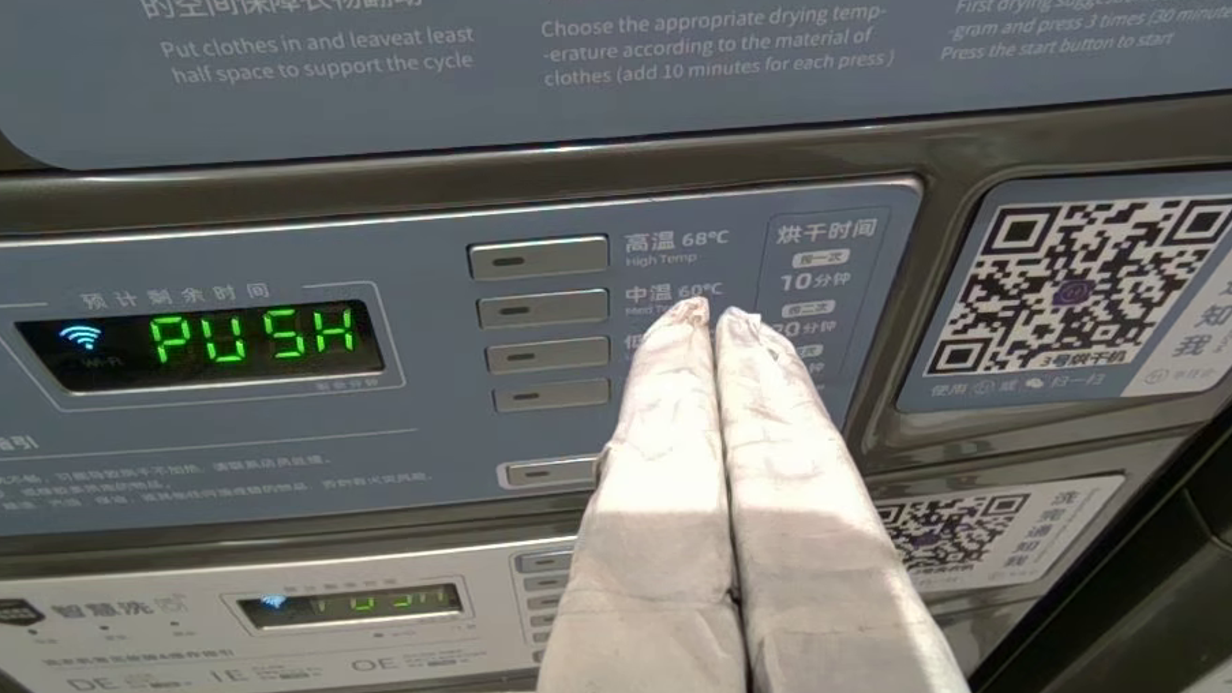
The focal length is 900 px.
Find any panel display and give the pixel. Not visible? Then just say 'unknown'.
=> (x=254, y=338)
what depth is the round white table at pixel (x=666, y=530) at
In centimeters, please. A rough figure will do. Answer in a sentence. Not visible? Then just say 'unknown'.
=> unknown
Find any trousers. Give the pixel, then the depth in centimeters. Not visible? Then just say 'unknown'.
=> unknown
